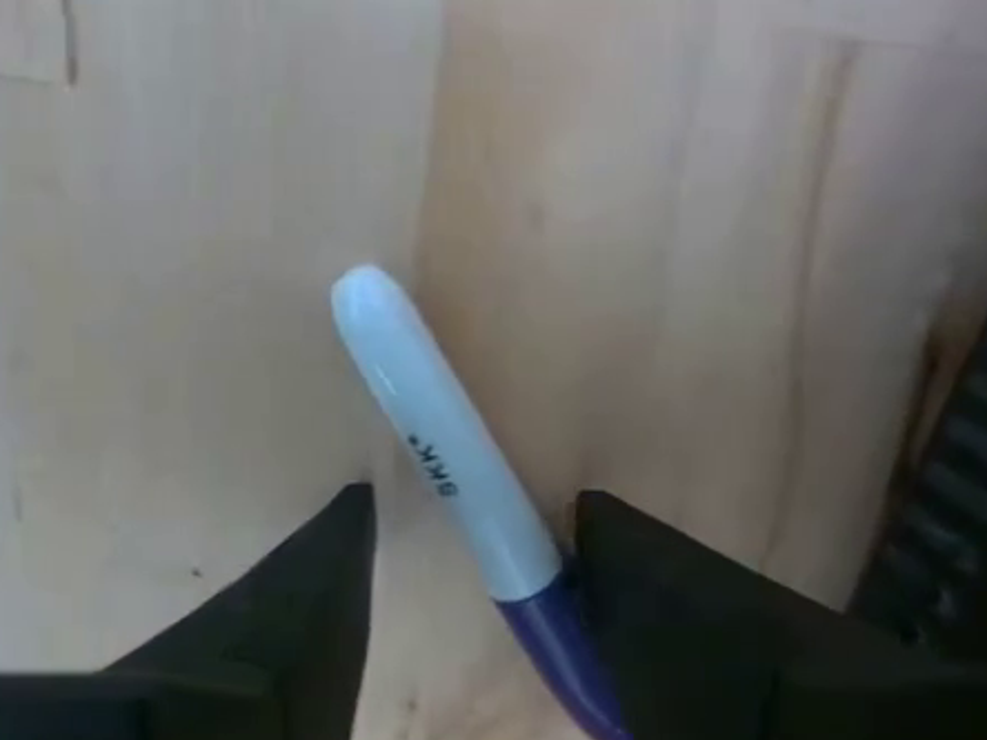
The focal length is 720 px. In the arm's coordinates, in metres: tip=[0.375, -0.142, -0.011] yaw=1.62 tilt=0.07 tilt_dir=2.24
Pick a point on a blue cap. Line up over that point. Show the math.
Blue cap: at (565, 632)
Where the gripper would land: (474, 512)
Error right in the picture ≈ 0.010 m
Error up in the picture ≈ -0.009 m
Picture right, in the arm's axes = (cos(yaw), sin(yaw)) = (cos(1.62), sin(1.62)) = (-0.049, 0.999)
Picture up, in the arm's axes = (-sin(yaw), cos(yaw)) = (-0.999, -0.049)
Move = error right × picture right + error up × picture up = 0.010 × (-0.049, 0.999) + (-0.009) × (-0.999, -0.049) = (0.009, 0.010) m
Goal = tip + move = (0.375, -0.142) + (0.009, 0.010) = (0.384, -0.132) m
Length of the move = √(0.009² + 0.010²) = 0.013 m
Lined up before the move (within 0.02 m)? 0.013 < 0.02, so yes
